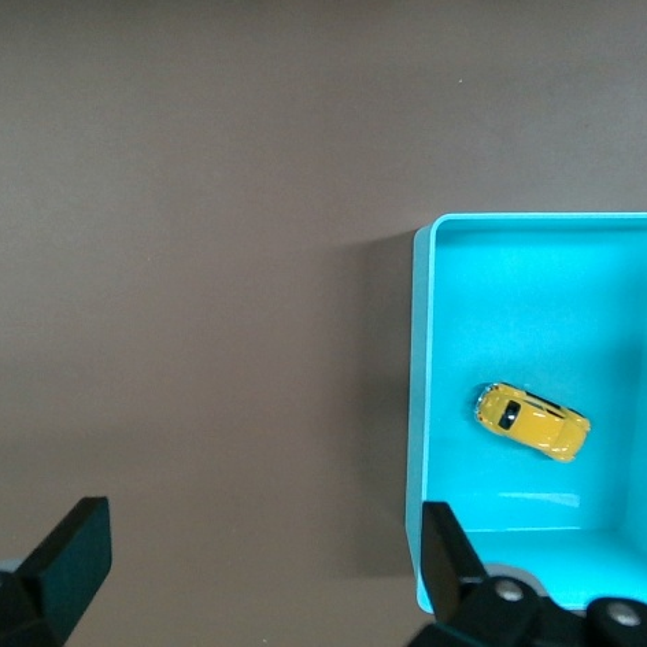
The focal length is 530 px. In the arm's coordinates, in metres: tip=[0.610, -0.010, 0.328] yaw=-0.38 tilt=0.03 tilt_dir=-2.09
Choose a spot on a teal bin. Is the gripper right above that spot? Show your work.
Teal bin: pixel (601, 311)
Going straight down, the gripper lands at: (291, 333)
Error right in the image ~ 0.289 m
Error up in the image ~ 0.017 m
Image right, in the arm's axes = (cos(yaw), sin(yaw)) = (cos(-0.38), sin(-0.38)) = (0.929, -0.371)
Image up, in the arm's axes = (-sin(yaw), cos(yaw)) = (0.371, 0.929)
Move = error right * image right + error up * image up = 0.289 * (0.929, -0.371) + 0.017 * (0.371, 0.929) = (0.275, -0.091) m
Target = tip + move = (0.610, -0.010) + (0.275, -0.091) = (0.885, -0.101) m
Length of the move = sqrt(0.275**2 + (-0.091)**2) = 0.290 m
Lined up (within 0.02 m)? 0.290 >= 0.02, so no
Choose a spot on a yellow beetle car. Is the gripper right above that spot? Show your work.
Yellow beetle car: pixel (513, 413)
Going straight down, the gripper lands at: (291, 333)
Error right in the image ~ 0.201 m
Error up in the image ~ -0.071 m
Image right, in the arm's axes = (cos(yaw), sin(yaw)) = (cos(-0.38), sin(-0.38)) = (0.929, -0.371)
Image up, in the arm's axes = (-sin(yaw), cos(yaw)) = (0.371, 0.929)
Move = error right * image right + error up * image up = 0.201 * (0.929, -0.371) + (-0.071) * (0.371, 0.929) = (0.160, -0.141) m
Target = tip + move = (0.610, -0.010) + (0.160, -0.141) = (0.770, -0.151) m
Length of the move = sqrt(0.160**2 + (-0.141)**2) = 0.213 m
Lined up (within 0.02 m)? 0.213 >= 0.02, so no
